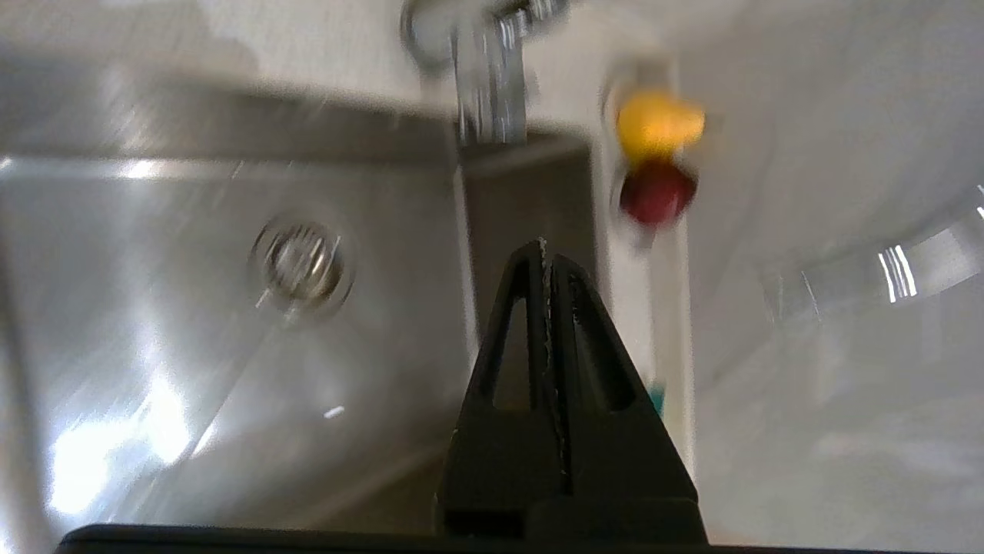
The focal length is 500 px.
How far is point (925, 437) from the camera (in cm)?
51.9
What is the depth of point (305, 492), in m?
0.549
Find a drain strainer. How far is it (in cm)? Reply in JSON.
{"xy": [298, 258], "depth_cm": 53.7}
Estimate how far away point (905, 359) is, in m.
0.522
